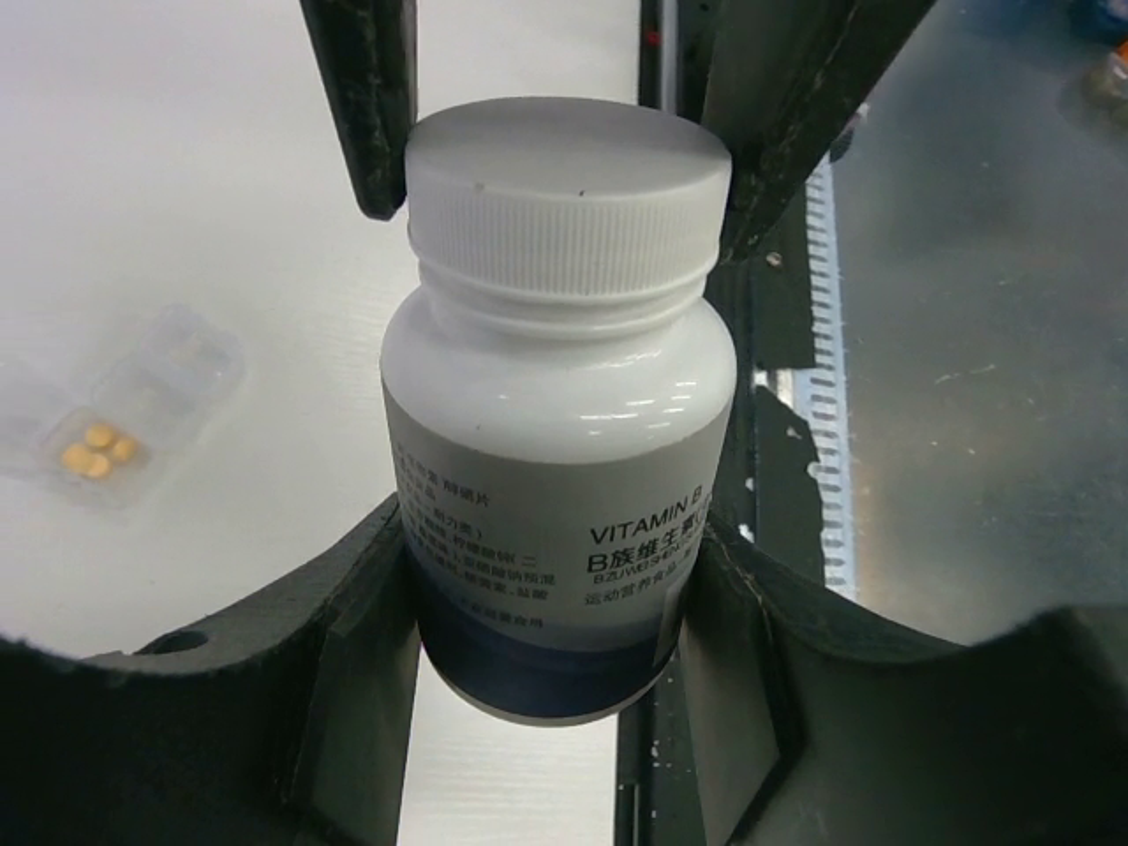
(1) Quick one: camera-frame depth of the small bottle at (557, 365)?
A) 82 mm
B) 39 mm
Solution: A
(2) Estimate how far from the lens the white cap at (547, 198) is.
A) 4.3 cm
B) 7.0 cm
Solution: B
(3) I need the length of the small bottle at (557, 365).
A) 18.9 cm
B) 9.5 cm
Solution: B
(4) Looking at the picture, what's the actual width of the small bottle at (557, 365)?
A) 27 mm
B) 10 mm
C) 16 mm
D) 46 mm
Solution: D
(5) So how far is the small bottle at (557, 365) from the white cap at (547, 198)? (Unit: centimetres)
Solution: 2.0 cm
